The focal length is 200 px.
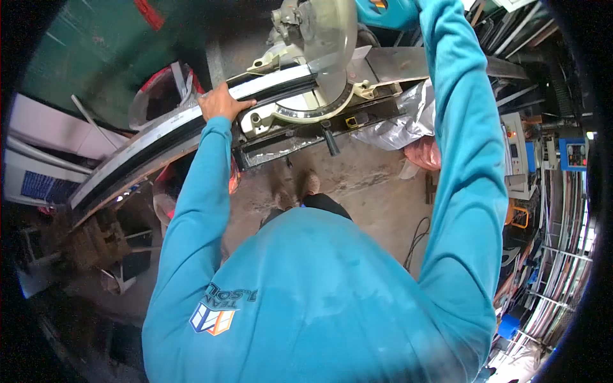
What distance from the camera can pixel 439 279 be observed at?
176 mm

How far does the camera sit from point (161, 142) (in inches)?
19.02

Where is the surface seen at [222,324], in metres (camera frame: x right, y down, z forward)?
(-0.086, 0.150, 0.156)

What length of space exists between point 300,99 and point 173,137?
40.3cm

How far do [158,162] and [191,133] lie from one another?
150 mm

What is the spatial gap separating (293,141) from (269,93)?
0.200 m

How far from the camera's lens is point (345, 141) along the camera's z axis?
4.621ft

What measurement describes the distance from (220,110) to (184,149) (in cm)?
18.7

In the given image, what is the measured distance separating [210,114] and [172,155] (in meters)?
0.202

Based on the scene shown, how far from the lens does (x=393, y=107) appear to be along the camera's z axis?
0.684 metres

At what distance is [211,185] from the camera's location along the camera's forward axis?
334 mm

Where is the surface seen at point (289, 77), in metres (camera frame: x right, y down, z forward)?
(-0.036, -0.287, 0.470)

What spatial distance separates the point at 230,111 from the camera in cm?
43.5

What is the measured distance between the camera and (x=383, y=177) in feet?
4.609

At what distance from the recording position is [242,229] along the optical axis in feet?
4.725

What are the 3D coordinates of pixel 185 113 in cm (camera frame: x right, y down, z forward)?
(-31.9, -19.2, 43.8)

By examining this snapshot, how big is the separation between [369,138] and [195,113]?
1.073 metres

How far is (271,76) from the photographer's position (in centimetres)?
46.5
